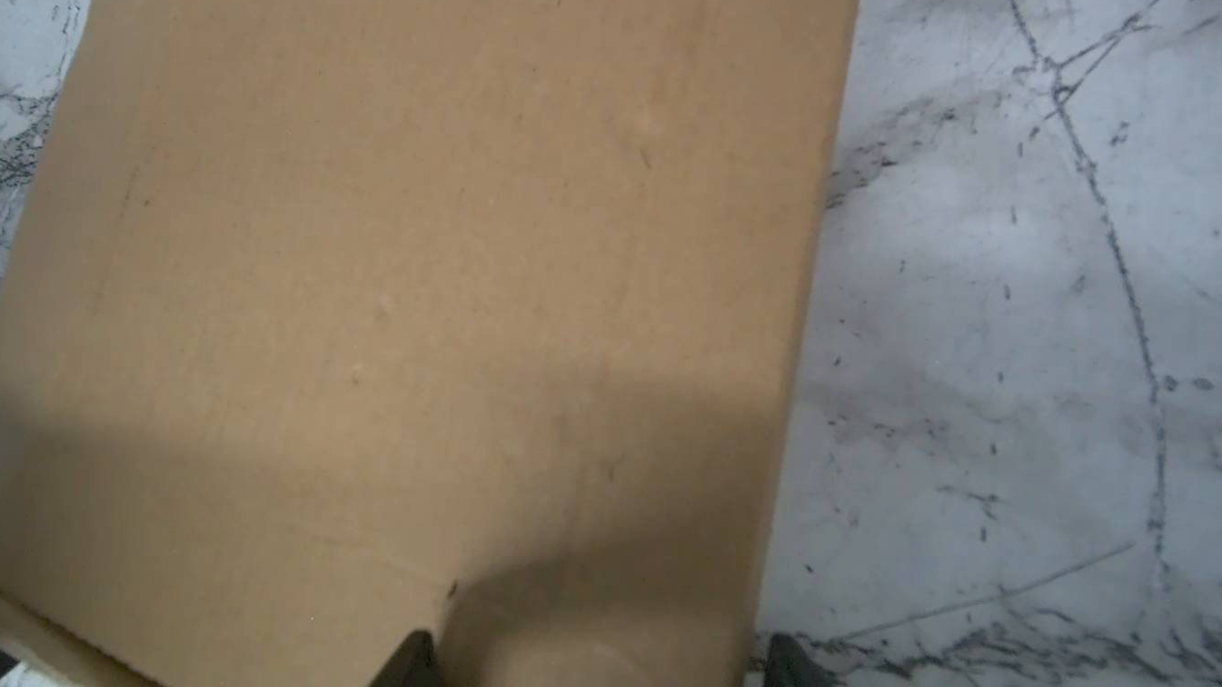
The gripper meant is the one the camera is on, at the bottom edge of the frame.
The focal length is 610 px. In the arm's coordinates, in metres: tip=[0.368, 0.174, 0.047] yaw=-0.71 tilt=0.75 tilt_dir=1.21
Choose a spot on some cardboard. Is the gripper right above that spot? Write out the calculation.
Cardboard: at (423, 225)
Going straight down, the gripper lands at: (616, 677)
Offset right in the image ≈ -0.036 m
Offset up in the image ≈ 0.072 m
Image right, in the arm's axes = (cos(yaw), sin(yaw)) = (cos(-0.71), sin(-0.71)) = (0.758, -0.652)
Image up, in the arm's axes = (-sin(yaw), cos(yaw)) = (0.652, 0.758)
Move = offset right × image right + offset up × image up = -0.036 × (0.758, -0.652) + 0.072 × (0.652, 0.758) = (0.020, 0.078) m
Goal = tip + move = (0.368, 0.174) + (0.020, 0.078) = (0.388, 0.252) m
Length of the move = √(0.020² + 0.078²) = 0.081 m
Lined up (within 0.02 m)? 0.081 ≥ 0.02, so no
